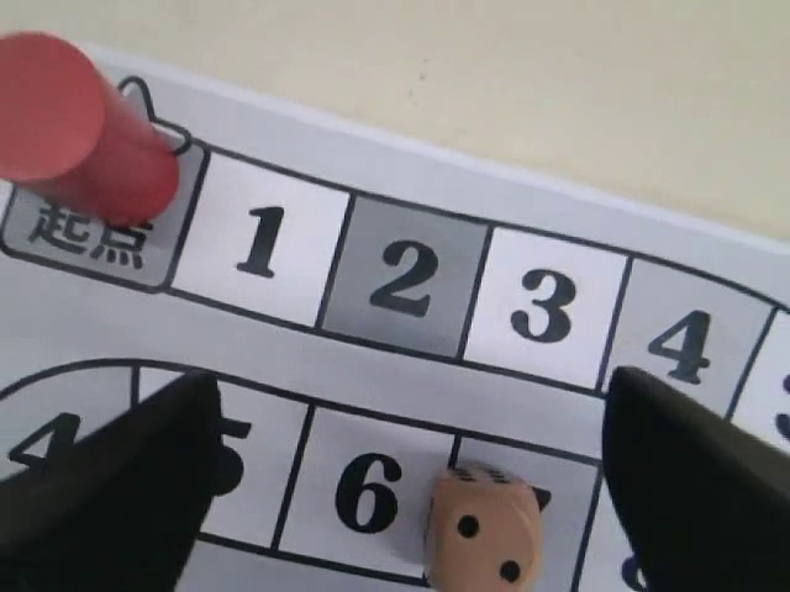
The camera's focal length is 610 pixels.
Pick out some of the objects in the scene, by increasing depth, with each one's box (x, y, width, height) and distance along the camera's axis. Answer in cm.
- red cylinder: [0, 32, 179, 194]; 13.5 cm
- wooden die: [426, 467, 116, 125]; 16.2 cm

